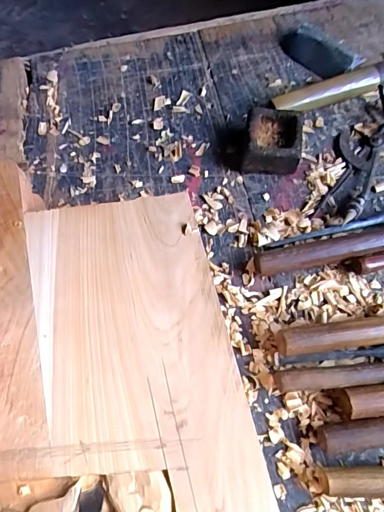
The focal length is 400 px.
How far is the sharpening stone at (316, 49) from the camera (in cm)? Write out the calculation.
Edges: (286, 32), (346, 72)
Actual size ≈ 6.7 cm
Size in the image = √((346 − 286)² + (72 − 32)²) = 72 px
Distance from the camera = focal length × actual size / size in the image = 400 × 6.7 / 72 = 37.2 cm
